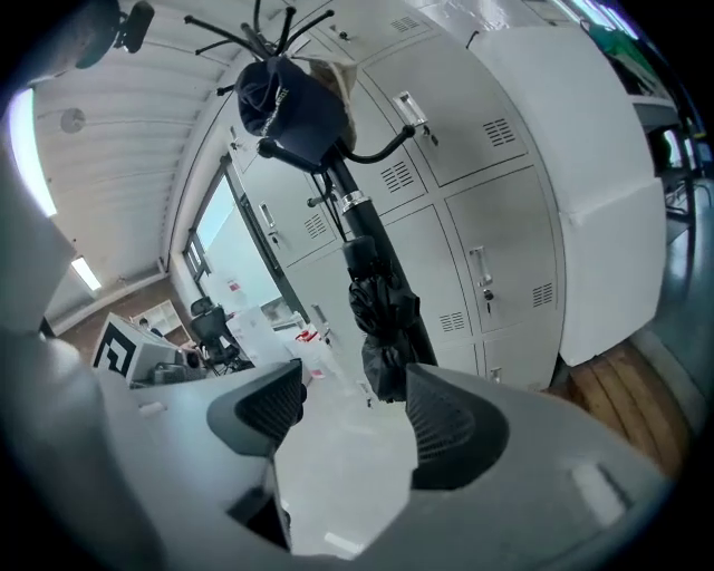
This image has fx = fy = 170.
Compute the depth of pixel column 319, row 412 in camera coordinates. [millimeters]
approximately 982 mm
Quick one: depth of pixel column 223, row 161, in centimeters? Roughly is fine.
approximately 139 cm
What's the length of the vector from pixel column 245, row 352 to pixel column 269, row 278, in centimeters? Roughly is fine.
approximately 84 cm
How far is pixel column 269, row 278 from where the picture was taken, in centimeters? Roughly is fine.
approximately 179 cm
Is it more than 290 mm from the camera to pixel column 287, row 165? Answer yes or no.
yes
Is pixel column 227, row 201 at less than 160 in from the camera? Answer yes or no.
yes
